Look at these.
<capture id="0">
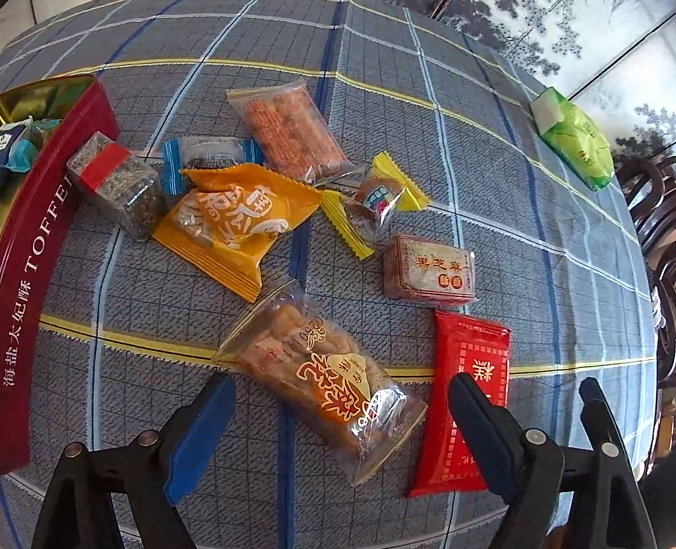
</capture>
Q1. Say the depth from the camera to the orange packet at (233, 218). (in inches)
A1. 4.7 in

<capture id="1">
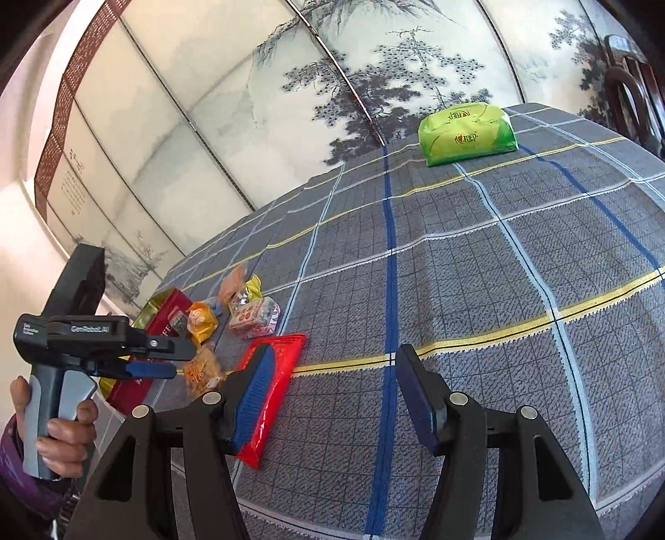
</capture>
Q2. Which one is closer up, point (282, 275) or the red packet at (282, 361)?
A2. the red packet at (282, 361)

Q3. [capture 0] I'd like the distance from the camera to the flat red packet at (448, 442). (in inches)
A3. 5.1 in

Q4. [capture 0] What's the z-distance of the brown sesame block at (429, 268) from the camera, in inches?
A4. 5.7 in

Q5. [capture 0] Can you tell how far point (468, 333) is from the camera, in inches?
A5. 6.2 in

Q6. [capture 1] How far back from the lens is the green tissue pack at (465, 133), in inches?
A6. 10.0 in

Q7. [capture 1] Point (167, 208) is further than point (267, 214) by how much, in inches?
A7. 12.6 in

